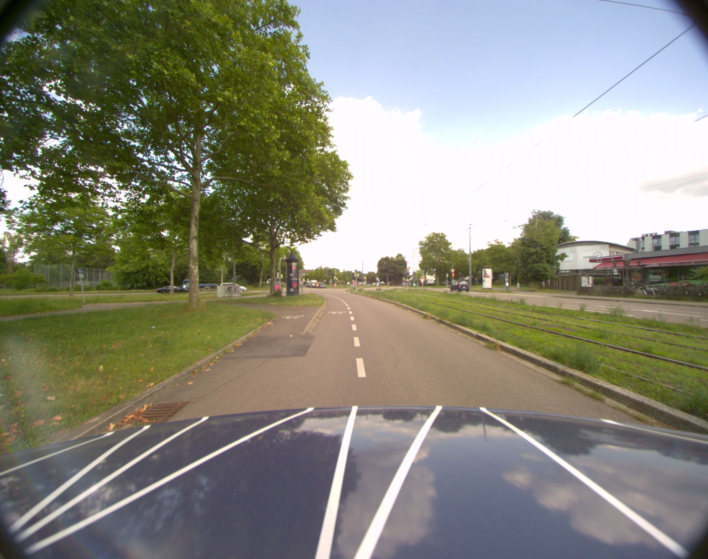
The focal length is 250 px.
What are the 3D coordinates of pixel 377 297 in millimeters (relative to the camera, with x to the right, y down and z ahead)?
(1922, 1338, 21824)

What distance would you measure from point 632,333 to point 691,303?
1790 centimetres

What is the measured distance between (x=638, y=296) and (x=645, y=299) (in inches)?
31.8

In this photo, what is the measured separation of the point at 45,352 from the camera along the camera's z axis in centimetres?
523

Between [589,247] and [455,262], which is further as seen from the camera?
[455,262]

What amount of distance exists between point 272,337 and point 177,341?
2355 millimetres

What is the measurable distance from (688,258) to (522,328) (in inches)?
979

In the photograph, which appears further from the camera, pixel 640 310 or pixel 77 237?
pixel 77 237

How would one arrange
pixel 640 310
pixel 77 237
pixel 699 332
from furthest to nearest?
pixel 77 237
pixel 640 310
pixel 699 332

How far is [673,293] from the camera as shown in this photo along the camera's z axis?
1870cm

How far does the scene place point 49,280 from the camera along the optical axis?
59.3 meters

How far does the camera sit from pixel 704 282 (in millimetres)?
17239

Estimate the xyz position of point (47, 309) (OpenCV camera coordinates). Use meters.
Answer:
(-16.39, 1.44, 13.24)

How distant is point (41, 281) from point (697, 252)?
106780mm

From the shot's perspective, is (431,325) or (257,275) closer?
(431,325)

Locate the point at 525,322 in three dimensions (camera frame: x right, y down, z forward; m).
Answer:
(6.68, 1.56, 9.76)

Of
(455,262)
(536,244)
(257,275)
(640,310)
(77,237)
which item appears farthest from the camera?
(455,262)

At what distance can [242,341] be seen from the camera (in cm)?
679

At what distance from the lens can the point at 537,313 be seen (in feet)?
38.9

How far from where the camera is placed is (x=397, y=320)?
398 inches

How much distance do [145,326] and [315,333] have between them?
5364 mm

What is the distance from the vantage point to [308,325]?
30.0 feet

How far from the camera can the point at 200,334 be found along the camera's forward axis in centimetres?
708
